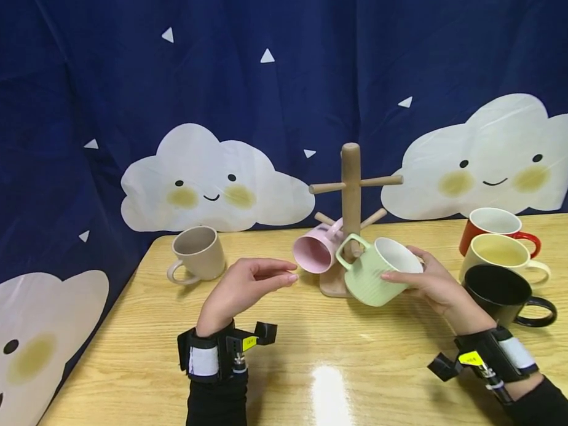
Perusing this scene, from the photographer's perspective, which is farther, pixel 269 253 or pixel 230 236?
pixel 230 236

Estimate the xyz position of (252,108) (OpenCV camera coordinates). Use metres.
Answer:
(-0.058, -0.215, 0.543)

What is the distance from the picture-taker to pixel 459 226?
66.0cm

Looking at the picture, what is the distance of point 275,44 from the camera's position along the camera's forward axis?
0.467 meters

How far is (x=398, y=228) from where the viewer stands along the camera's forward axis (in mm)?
667

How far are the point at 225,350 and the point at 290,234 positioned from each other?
0.407 meters

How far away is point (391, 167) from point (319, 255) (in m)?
0.244

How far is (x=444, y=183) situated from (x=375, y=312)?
12.66 inches

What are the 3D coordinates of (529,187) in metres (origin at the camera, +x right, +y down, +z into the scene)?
(0.506, -0.059, 0.601)

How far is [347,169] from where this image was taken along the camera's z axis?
40.0cm

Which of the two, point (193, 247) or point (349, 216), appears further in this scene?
point (193, 247)

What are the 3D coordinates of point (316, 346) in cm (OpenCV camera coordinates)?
(5.2, 23.9, 47.5)

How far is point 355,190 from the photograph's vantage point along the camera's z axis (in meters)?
0.420

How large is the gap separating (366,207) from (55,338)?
0.607 m

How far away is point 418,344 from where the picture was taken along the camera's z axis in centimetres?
45.9

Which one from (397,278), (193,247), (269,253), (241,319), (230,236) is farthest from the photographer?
(230,236)

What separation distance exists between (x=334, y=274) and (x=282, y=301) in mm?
112

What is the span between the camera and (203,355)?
1.031ft

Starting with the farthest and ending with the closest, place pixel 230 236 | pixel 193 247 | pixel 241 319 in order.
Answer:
1. pixel 230 236
2. pixel 193 247
3. pixel 241 319

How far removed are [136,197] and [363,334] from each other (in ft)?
1.830

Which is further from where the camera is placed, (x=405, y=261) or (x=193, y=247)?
(x=193, y=247)

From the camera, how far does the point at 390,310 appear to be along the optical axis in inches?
20.07

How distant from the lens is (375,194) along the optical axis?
0.633 metres
